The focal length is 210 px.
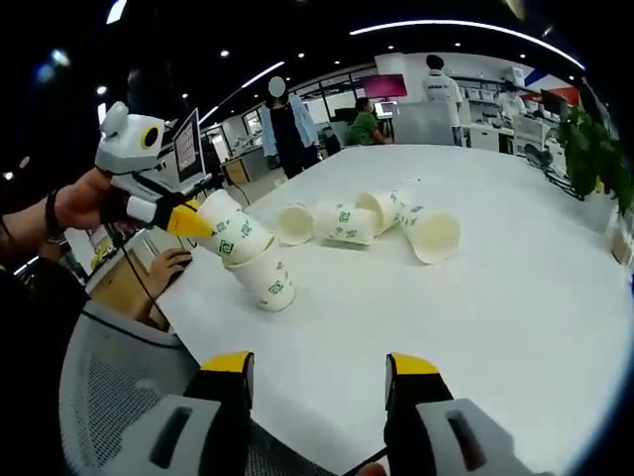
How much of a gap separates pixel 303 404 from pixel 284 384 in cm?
3.1

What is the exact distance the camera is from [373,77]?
1939mm

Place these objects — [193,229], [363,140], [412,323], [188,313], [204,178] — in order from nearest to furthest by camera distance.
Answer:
[193,229]
[412,323]
[188,313]
[204,178]
[363,140]

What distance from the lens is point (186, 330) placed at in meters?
0.27

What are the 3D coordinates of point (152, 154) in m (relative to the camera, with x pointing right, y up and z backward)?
(-0.191, 0.113, -0.161)

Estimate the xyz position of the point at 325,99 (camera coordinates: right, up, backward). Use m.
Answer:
(0.165, 3.728, -4.069)

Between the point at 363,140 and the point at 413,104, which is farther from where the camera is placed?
the point at 363,140

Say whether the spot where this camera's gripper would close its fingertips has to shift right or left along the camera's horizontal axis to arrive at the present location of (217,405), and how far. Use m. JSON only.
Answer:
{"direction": "left", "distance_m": 0.048}

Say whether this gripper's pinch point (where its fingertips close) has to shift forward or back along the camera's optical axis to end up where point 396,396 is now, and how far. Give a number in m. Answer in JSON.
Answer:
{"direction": "back", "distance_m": 0.058}

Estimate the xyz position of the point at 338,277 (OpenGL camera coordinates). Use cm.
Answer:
(2.8, -3.4, -29.0)

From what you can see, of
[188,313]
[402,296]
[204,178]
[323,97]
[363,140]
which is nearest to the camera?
[402,296]

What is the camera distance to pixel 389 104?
2118 millimetres

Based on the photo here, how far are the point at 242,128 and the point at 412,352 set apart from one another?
21.247 ft

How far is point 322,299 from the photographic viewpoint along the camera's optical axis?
0.26 metres

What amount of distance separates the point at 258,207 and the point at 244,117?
5.93 meters

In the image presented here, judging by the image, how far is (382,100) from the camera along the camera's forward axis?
216.0 cm

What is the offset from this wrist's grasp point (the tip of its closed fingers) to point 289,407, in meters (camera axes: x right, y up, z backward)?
(-0.039, -0.091, -0.030)

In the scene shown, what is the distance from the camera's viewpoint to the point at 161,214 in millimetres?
156

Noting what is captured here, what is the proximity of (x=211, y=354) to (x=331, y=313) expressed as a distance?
0.17 meters

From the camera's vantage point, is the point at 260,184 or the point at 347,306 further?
the point at 260,184

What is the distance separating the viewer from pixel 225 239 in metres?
0.20

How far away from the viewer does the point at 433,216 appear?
0.762ft

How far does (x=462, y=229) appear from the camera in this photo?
0.29m

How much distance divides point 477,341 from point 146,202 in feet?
1.16

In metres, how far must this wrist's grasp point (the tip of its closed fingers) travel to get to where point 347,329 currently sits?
0.10

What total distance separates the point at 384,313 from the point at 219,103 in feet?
18.68

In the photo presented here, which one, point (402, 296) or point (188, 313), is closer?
point (402, 296)
